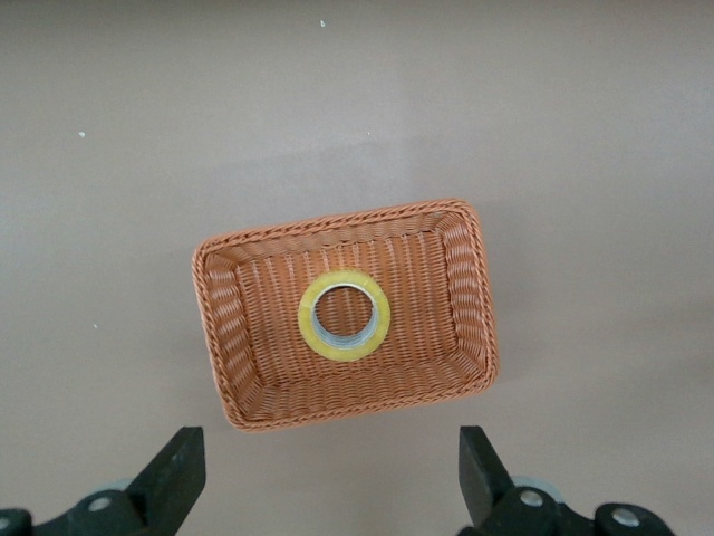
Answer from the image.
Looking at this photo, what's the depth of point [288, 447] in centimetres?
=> 59.1 cm.
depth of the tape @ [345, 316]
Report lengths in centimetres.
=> 57.5 cm.
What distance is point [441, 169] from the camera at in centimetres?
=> 56.5 cm.
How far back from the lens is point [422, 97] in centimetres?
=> 55.3 cm.
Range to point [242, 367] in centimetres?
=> 54.1 cm.
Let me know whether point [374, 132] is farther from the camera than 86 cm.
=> No.
